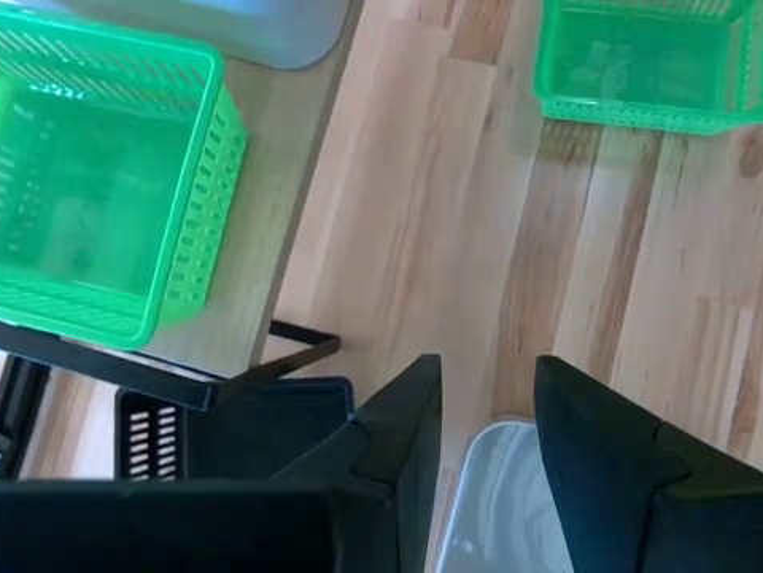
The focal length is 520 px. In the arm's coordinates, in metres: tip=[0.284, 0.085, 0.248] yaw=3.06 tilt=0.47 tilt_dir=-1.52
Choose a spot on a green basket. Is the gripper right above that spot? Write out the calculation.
Green basket: pixel (654, 64)
Going straight down, the gripper lands at: (492, 361)
Error right in the picture ≈ 0.124 m
Error up in the picture ≈ 0.220 m
Picture right, in the arm's axes = (cos(yaw), sin(yaw)) = (cos(3.06), sin(3.06)) = (-0.997, 0.082)
Picture up, in the arm's axes = (-sin(yaw), cos(yaw)) = (-0.082, -0.997)
Move = error right × picture right + error up × picture up = 0.124 × (-0.997, 0.082) + 0.220 × (-0.082, -0.997) = (-0.142, -0.209) m
New position = tip + move = (0.284, 0.085) + (-0.142, -0.209) = (0.142, -0.124) m
Distance to move = √((-0.142)² + (-0.209)²) = 0.253 m
Lined up (within 0.02 m)? 0.253 ≥ 0.02, so no
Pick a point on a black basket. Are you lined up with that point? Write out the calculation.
Black basket: pixel (232, 443)
Going straight down, the gripper lands at: (492, 361)
Error right in the picture ≈ -0.189 m
Error up in the picture ≈ -0.059 m
Picture right, in the arm's axes = (cos(yaw), sin(yaw)) = (cos(3.06), sin(3.06)) = (-0.997, 0.082)
Picture up, in the arm's axes = (-sin(yaw), cos(yaw)) = (-0.082, -0.997)
Move = error right × picture right + error up × picture up = -0.189 × (-0.997, 0.082) + (-0.059) × (-0.082, -0.997) = (0.193, 0.043) m
New position = tip + move = (0.284, 0.085) + (0.193, 0.043) = (0.477, 0.128) m
Distance to move = √(0.193² + 0.043²) = 0.198 m
Lined up (within 0.02 m)? 0.198 ≥ 0.02, so no
